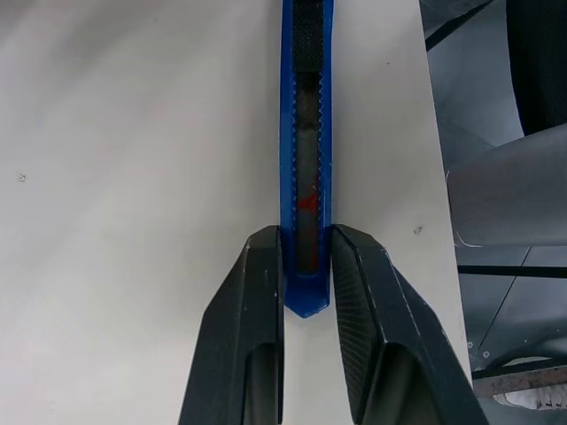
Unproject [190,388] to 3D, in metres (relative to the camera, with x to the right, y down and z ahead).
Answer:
(-0.015, 0.028, 0.056)

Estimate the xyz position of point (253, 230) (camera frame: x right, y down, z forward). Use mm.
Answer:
(-8, 5, 100)

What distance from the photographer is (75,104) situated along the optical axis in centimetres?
11.1

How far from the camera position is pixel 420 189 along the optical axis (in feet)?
0.331

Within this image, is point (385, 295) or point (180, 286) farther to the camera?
point (180, 286)

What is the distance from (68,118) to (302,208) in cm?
8.0

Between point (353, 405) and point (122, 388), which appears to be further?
point (122, 388)

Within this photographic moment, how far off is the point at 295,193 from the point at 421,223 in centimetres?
3.7

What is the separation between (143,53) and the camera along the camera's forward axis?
4.35 inches

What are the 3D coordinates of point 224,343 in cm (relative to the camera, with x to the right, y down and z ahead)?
(-1.0, 2.3, 6.1)

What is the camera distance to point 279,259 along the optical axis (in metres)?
0.077

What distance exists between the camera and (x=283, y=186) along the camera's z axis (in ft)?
0.323

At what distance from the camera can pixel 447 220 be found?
10.2cm

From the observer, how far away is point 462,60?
2.838ft

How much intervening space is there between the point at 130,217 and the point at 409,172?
0.083 m

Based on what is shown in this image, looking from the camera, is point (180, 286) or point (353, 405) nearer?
point (353, 405)

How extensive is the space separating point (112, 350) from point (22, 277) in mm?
37

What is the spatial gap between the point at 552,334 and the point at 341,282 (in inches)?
39.94

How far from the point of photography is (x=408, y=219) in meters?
0.100

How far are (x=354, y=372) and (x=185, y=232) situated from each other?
6.0cm

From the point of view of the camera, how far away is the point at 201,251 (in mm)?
102
